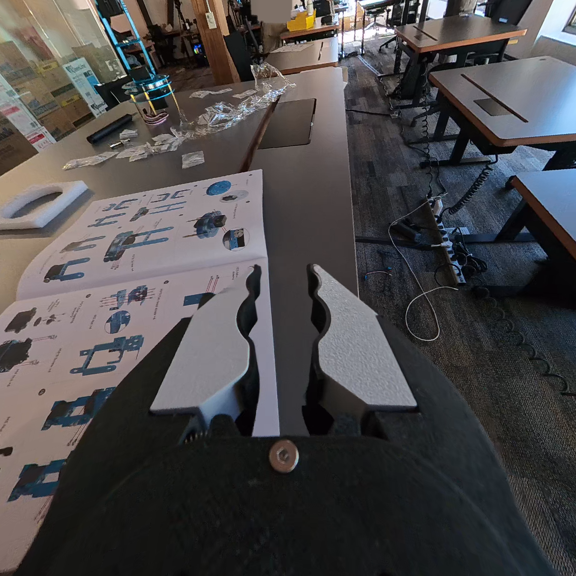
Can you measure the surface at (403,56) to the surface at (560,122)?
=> Approximately 487.1 cm
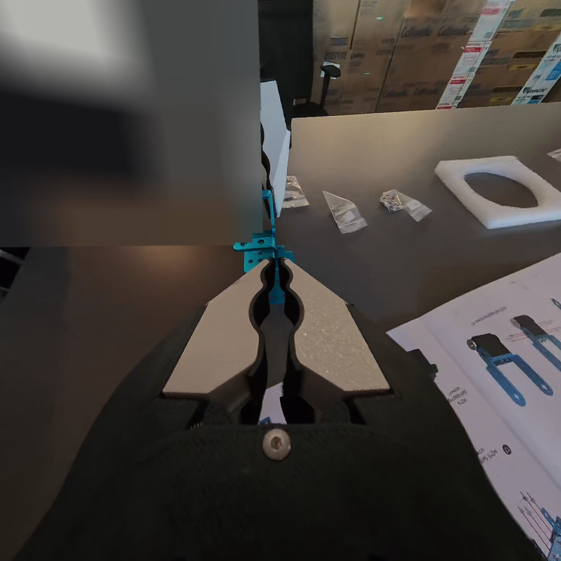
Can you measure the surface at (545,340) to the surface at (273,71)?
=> Approximately 29.9 cm
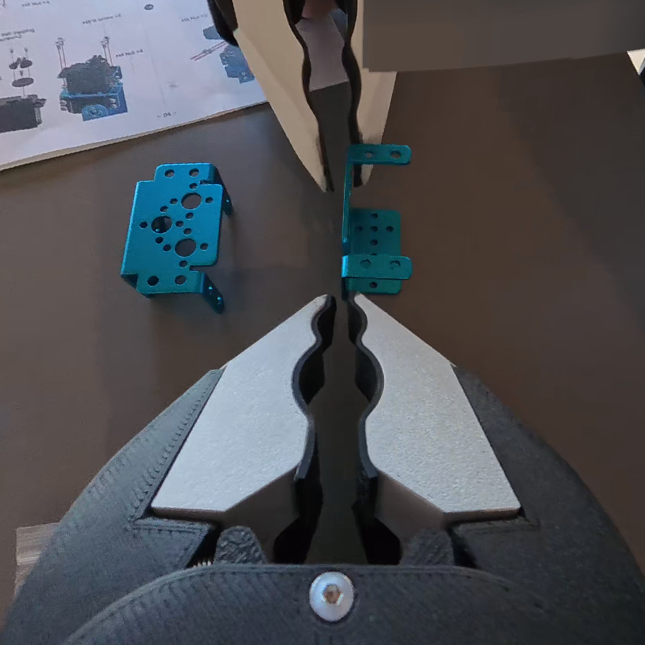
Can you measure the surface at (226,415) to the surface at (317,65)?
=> Approximately 20.7 cm
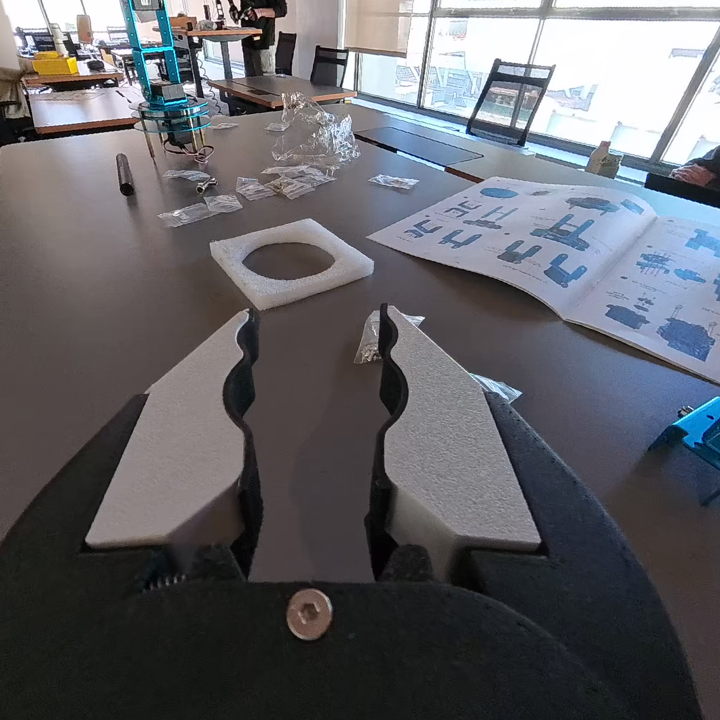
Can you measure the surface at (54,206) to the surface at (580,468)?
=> Approximately 59.9 cm
